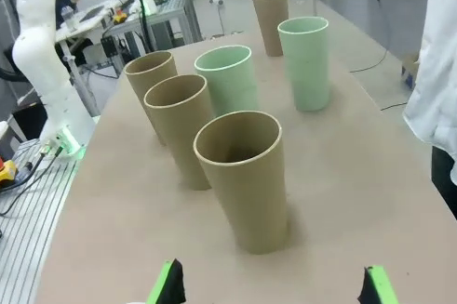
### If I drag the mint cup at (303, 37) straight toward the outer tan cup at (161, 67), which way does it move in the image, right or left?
Left.

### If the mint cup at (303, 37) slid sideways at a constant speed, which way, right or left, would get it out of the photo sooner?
Right.

